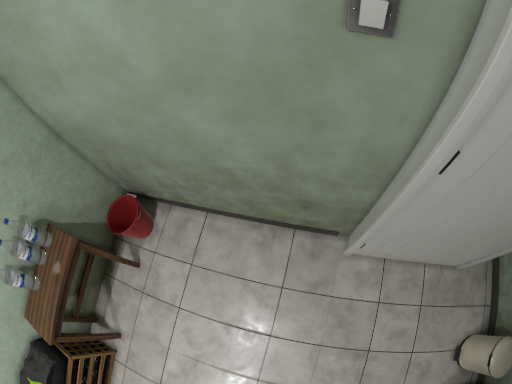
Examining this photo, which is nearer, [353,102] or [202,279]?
[353,102]

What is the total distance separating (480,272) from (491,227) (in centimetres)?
95.1

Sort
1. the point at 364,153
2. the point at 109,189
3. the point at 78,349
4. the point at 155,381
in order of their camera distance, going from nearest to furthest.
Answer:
the point at 364,153, the point at 78,349, the point at 155,381, the point at 109,189

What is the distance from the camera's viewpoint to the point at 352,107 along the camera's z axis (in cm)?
49.9

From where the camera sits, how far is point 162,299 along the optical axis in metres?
1.387

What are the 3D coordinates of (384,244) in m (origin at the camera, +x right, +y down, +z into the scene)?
(0.632, 0.258, 1.037)

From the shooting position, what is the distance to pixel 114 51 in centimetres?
47.0

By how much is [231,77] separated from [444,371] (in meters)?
1.930

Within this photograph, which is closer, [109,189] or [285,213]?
[285,213]

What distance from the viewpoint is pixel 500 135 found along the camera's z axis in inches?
10.88

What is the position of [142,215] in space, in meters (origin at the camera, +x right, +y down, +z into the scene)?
(-0.758, 0.157, 1.466)

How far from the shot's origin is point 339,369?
1.051 m

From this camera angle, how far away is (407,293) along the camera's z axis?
1.165 meters

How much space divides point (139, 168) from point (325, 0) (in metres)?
1.184

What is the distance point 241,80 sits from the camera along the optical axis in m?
0.512

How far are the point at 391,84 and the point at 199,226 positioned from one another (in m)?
1.420

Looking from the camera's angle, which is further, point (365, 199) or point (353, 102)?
point (365, 199)

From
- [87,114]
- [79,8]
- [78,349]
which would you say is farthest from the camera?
[78,349]

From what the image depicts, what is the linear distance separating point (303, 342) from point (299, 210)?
773 mm

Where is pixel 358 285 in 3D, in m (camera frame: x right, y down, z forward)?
(0.608, 0.554, 1.251)

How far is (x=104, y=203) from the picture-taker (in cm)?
148.3

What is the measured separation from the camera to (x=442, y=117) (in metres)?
0.385

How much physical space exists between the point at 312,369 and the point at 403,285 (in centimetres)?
74.0
